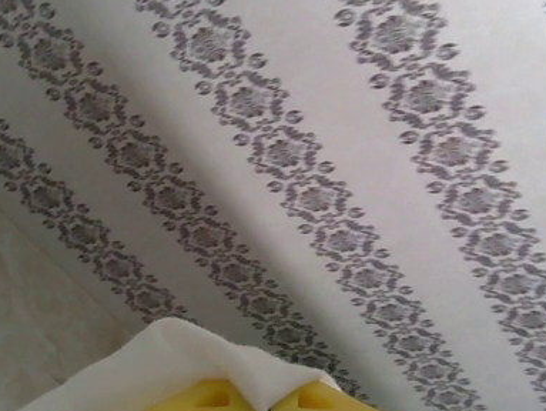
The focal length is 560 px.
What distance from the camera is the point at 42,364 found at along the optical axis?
2.024ft

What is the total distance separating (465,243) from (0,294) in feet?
1.596

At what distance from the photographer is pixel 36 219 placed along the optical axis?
628 millimetres

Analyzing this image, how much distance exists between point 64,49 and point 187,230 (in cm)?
22.1

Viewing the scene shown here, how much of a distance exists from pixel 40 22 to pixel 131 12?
85mm

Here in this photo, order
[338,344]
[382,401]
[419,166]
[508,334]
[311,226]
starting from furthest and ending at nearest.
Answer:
[382,401] > [338,344] > [508,334] > [311,226] > [419,166]

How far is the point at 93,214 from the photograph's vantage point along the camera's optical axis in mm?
609

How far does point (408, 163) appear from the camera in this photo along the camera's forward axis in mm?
496

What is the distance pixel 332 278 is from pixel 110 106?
292 millimetres

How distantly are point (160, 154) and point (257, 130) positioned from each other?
0.103 m

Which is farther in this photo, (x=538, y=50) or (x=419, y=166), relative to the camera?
(x=419, y=166)

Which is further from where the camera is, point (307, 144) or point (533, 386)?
point (533, 386)

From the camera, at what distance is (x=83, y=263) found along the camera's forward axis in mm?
668

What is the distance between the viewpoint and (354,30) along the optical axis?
16.68 inches

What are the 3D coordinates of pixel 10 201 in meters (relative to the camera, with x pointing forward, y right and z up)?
(0.616, -0.293, 0.004)

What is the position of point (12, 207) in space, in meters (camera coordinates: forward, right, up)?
(0.624, -0.295, -0.002)

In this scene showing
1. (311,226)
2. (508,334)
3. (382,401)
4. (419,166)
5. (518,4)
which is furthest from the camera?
(382,401)

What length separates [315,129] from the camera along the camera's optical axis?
0.489 m

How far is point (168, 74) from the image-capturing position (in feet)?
1.565

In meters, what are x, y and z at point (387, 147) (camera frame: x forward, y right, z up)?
(0.489, 0.099, 0.050)

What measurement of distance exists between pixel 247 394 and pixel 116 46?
43.7 cm

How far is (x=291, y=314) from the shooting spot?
66.4 cm

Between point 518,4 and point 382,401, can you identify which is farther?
point 382,401
